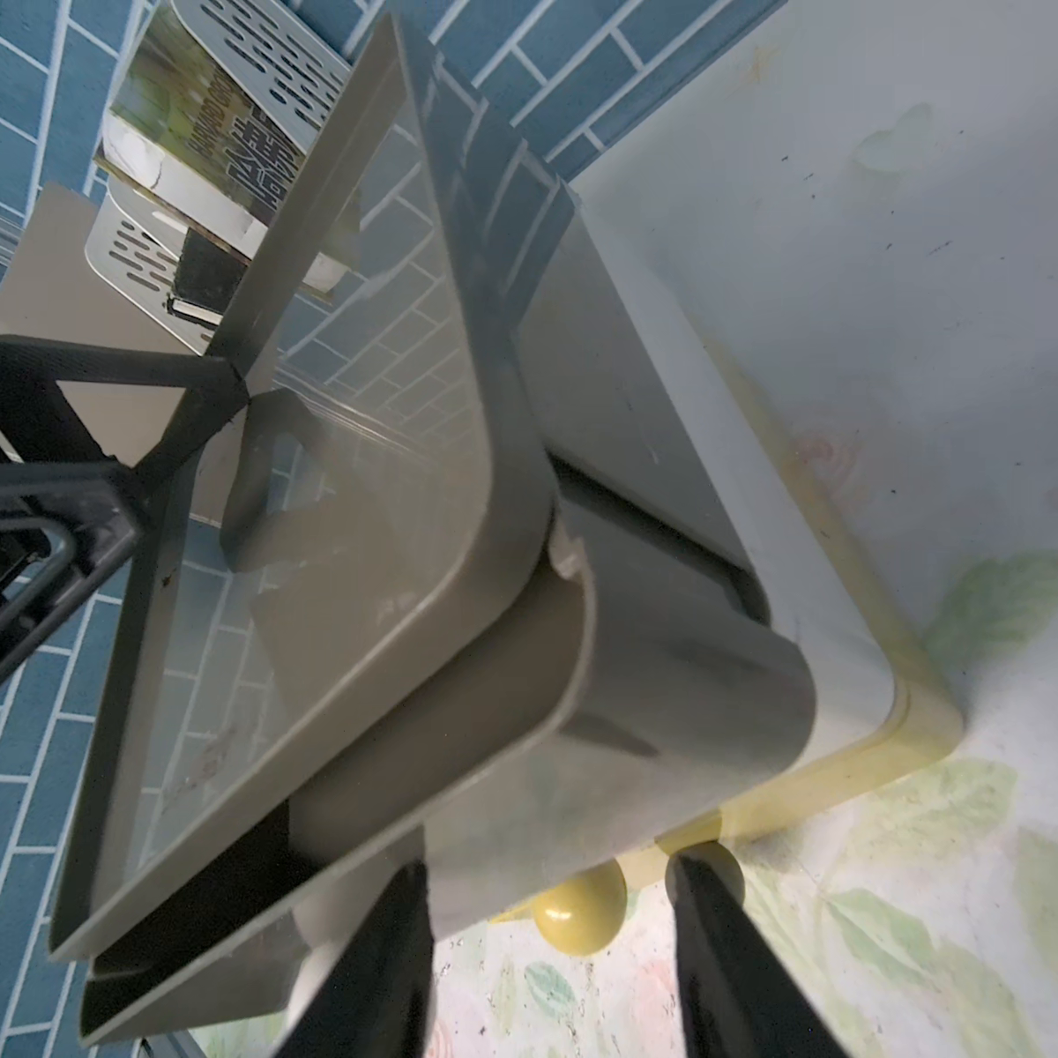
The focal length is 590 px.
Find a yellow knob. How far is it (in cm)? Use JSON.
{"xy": [584, 906], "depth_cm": 17.4}
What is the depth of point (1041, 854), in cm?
18.9
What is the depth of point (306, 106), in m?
0.421
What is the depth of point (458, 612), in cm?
7.4
